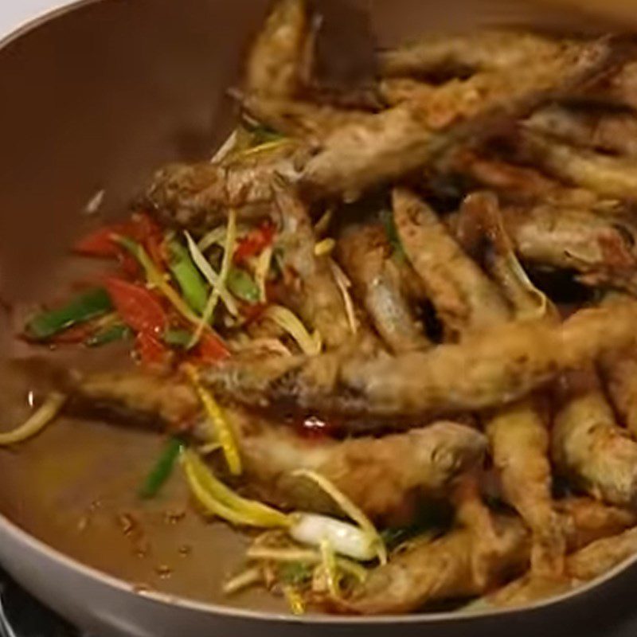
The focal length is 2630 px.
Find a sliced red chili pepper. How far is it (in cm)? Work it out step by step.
Location: (130, 230)
Edge pixels: (74, 246), (163, 237)
Span in pixels = √((163 − 74)² + (246 − 237)²) = 89 px
Actual span ≈ 3.1 cm
Depth = focal length × actual span ÷ span in pixels = 2630 × 3.1 ÷ 89 = 91.6 cm
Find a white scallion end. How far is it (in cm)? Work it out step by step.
Location: (333, 535)
Edge pixels: (293, 522), (376, 550)
Span in pixels = √((376 − 293)² + (550 − 522)²) = 88 px
Actual span ≈ 2.6 cm
Depth = focal length × actual span ÷ span in pixels = 2630 × 2.6 ÷ 88 = 77.7 cm
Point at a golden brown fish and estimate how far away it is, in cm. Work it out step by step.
Location: (290, 451)
Edge pixels: (73, 396), (478, 463)
Span in pixels = √((478 − 73)² + (463 − 396)²) = 411 px
Actual span ≈ 12.4 cm
Depth = focal length × actual span ÷ span in pixels = 2630 × 12.4 ÷ 411 = 79.3 cm
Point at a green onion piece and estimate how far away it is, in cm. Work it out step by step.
Location: (69, 314)
Edge pixels: (26, 334), (109, 297)
Span in pixels = √((109 − 26)² + (334 − 297)²) = 91 px
Actual span ≈ 3.0 cm
Depth = focal length × actual span ÷ span in pixels = 2630 × 3.0 ÷ 91 = 86.7 cm
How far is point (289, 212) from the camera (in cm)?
86.5
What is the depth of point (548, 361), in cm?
80.0
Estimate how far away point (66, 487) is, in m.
0.827
